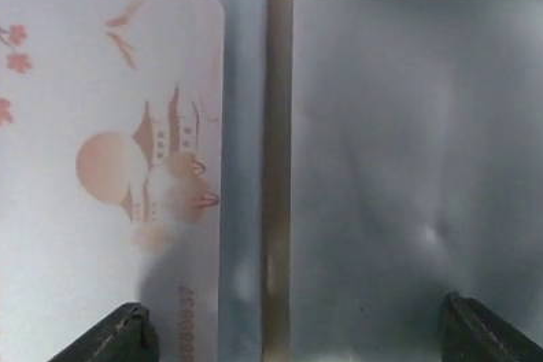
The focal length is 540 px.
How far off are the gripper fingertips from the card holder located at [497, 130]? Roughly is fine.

0.05 m from the fingertips.

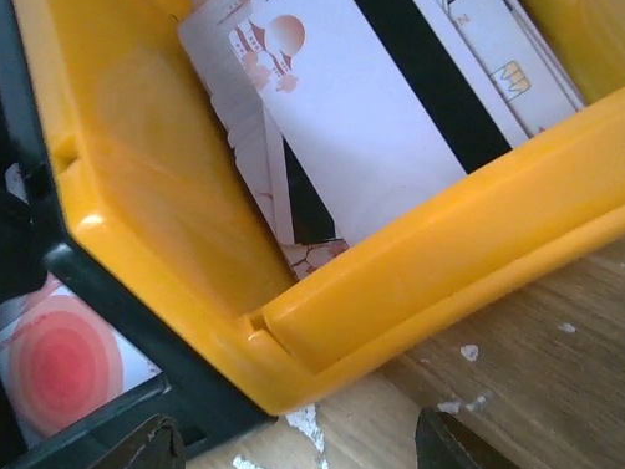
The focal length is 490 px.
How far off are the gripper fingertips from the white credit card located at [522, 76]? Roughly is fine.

0.11 m from the fingertips.

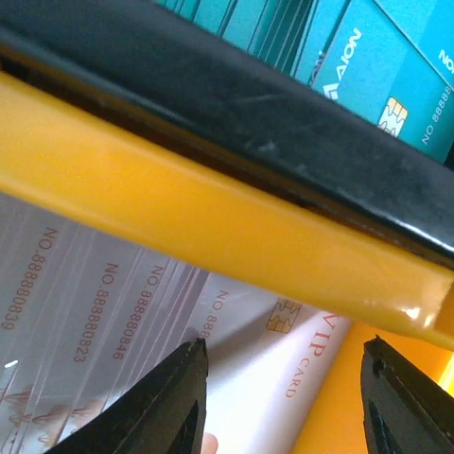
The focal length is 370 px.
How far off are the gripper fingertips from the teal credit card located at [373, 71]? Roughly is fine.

0.08 m from the fingertips.

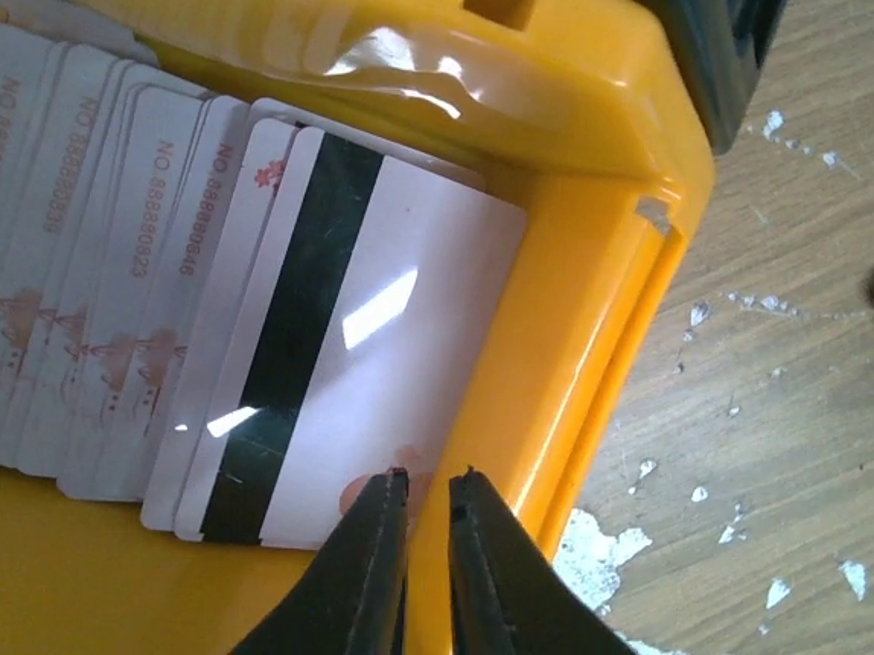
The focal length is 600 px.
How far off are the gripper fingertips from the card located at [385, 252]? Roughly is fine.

0.05 m from the fingertips.

